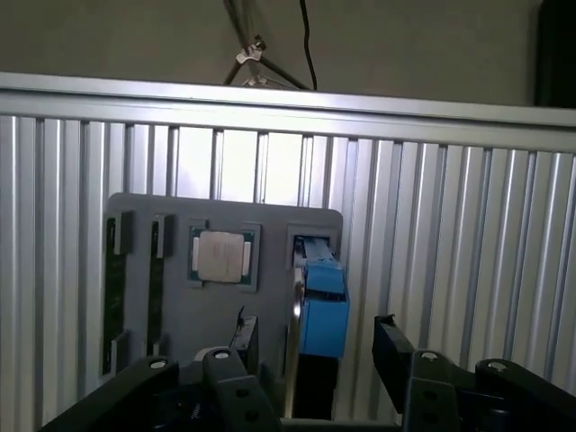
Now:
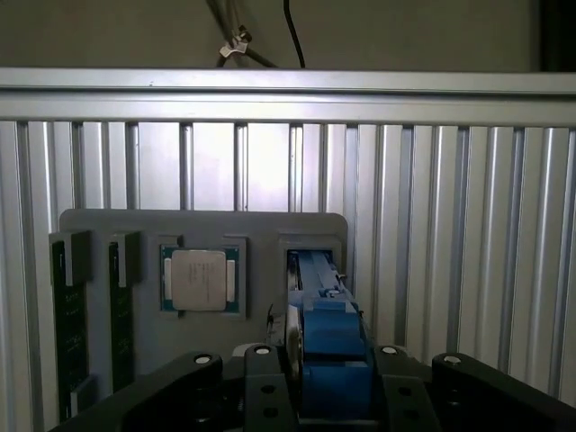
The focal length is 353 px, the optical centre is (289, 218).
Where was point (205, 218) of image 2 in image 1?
[229, 207]
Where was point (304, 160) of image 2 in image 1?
[312, 165]
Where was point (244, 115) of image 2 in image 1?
[266, 126]
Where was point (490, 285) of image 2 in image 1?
[459, 277]
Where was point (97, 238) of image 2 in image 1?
[139, 217]
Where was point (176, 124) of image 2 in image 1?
[210, 130]
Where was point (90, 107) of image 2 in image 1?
[141, 112]
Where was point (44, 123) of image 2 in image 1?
[102, 123]
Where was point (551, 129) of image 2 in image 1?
[515, 151]
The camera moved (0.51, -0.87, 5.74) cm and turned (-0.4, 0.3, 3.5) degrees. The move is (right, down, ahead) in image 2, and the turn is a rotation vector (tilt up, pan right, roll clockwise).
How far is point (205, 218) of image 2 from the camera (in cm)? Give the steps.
Match in image 1: (229, 207)
Lens distortion: small
Corrected for the turn = (229, 207) rotated by (0.4, -0.3, -3.5) degrees = (226, 208)
Parallax in x = 226 - 205 = 21 px
Pixels from centre = 226 - 289 = -63 px
Depth = (focal length * move right - pixels from centre * move ahead) / parallax = (353 * 0.51 - (-63) * 5.74) / 21 = (180.03 - (-361.62)) / 21 = 541.65 / 21 = 25.8 cm
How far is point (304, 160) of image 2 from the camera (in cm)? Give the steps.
Match in image 1: (312, 165)
Lens distortion: small
Corrected for the turn = (312, 165) rotated by (0.4, -0.3, -3.5) degrees = (307, 161)
Parallax in x = 307 - 304 = 3 px, too small to triangulate
Estimated depth ≈ 25.4 cm
